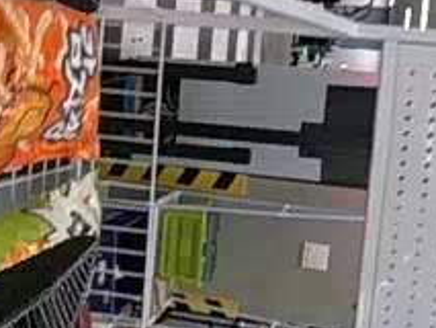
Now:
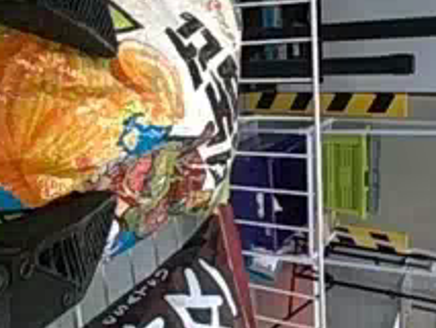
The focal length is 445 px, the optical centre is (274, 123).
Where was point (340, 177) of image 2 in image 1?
[181, 247]
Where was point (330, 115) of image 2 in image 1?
[178, 188]
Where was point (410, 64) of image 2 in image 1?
[246, 156]
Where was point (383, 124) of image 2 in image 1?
[224, 201]
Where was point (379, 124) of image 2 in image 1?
[220, 201]
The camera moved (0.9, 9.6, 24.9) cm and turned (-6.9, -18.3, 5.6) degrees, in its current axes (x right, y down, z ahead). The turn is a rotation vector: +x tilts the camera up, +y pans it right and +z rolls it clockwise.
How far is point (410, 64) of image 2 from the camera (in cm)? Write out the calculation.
Match in image 1: (246, 156)
Lens distortion: small
With the camera's turn undone = (246, 156) rotated by (6.9, 18.3, -5.6) degrees = (391, 98)
Parallax in y = 98 - 64 = 34 px
Pixels from centre = 98 - 123 = -25 px
Depth = (focal length × move down - pixels from centre × move ahead) / parallax = (445 × 9.6 - (-25) × 24.9) / 34 = (4272 - (-622.5)) / 34 = 4894.5 / 34 = 144.0 cm
